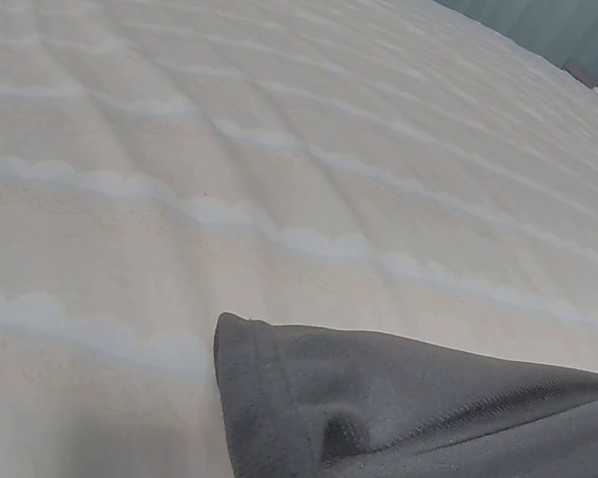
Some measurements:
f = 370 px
lens-to-point at (151, 461) distance:
0.103 meters
the point at (305, 278) depth value:
0.171 meters
direct distance the point at (183, 148)–the point at (207, 248):
0.073 meters
depth of the point at (183, 148):
0.204 meters
the point at (300, 192) z distance from camera:
0.209 meters
camera distance the point at (399, 194) minus the point at (207, 248):
0.079 meters
viewer distance to the point at (570, 350):
0.206 meters
